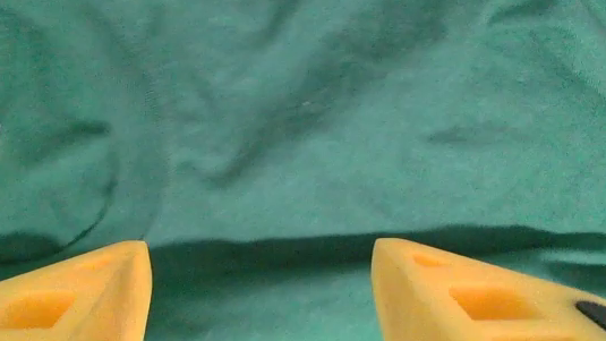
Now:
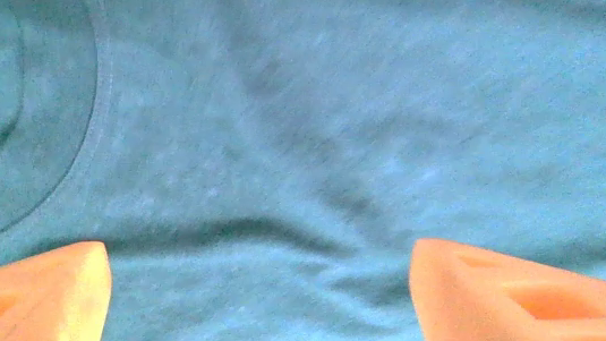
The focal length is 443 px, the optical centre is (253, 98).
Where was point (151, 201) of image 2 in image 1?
[192, 153]
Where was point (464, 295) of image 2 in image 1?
on the gripper
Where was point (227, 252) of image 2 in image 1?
[246, 196]
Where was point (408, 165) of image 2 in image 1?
[380, 129]
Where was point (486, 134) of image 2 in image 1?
[436, 106]
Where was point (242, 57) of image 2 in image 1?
[262, 45]
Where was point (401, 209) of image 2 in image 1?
[377, 164]
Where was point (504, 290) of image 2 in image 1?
on the gripper
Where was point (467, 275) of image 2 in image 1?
on the gripper
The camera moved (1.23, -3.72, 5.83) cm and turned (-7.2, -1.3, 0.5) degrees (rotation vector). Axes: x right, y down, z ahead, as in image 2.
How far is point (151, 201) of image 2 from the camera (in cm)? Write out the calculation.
Same point in image 1: (192, 153)
Lens distortion: small
Without the rotation = (192, 153) rotated by (7.2, 1.3, -0.5) degrees = (203, 97)
Parallax in y = 97 − 201 = -104 px
Pixels from centre = 97 − 98 = -1 px
Depth = (focal length × move down − pixels from centre × move ahead) ÷ parallax = (443 × (-3.72) − (-1) × 5.83) ÷ (-104) = (-1647.96 − (-5.83)) ÷ (-104) = -1642.13 ÷ (-104) = 15.8 cm
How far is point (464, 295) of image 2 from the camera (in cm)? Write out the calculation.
Same point in image 1: it moves with the camera, so can't triangulate
Depth by eye ≈ 7.2 cm
